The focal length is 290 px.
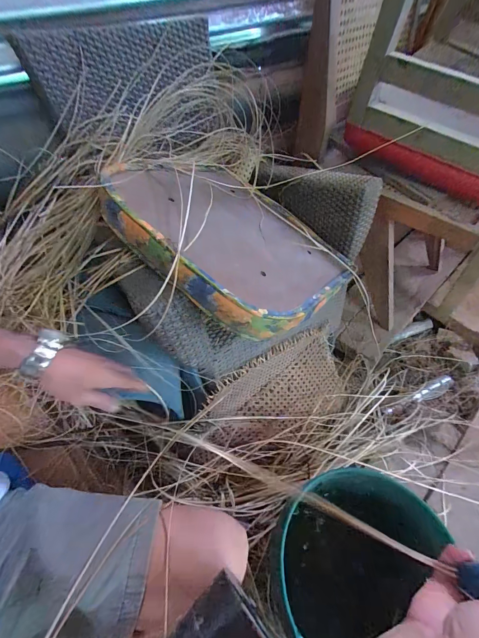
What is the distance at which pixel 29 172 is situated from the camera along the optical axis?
65.9 cm

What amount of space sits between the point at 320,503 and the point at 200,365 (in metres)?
0.293

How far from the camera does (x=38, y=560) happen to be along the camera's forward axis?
1.150 ft

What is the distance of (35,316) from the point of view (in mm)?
501

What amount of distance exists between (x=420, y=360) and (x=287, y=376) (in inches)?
25.14

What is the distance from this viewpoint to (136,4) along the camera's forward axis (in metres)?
0.607

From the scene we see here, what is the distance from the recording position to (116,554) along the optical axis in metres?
0.363

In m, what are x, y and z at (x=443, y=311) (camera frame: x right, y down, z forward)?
(0.734, -0.029, 1.046)

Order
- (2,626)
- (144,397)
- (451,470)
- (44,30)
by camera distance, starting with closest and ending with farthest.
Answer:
1. (2,626)
2. (144,397)
3. (44,30)
4. (451,470)

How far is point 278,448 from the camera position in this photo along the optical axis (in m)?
0.775

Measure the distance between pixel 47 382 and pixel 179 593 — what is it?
0.321 metres

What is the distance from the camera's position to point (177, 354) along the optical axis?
20.00 inches

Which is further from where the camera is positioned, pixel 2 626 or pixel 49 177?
pixel 49 177

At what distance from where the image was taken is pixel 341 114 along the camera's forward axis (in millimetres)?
845

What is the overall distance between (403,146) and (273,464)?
2.814 feet

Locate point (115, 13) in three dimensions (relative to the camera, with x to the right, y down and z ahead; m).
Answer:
(-0.265, -0.653, 0.618)

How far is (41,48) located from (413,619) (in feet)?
3.415

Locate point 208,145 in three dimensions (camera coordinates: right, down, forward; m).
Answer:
(-0.088, -0.483, 0.808)

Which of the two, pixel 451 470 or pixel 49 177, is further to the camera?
pixel 451 470

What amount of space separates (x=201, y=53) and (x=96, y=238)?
67.4 cm

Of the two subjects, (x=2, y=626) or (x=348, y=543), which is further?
(x=348, y=543)

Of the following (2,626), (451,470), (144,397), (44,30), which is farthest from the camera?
(451,470)

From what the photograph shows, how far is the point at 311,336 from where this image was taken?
0.797 metres
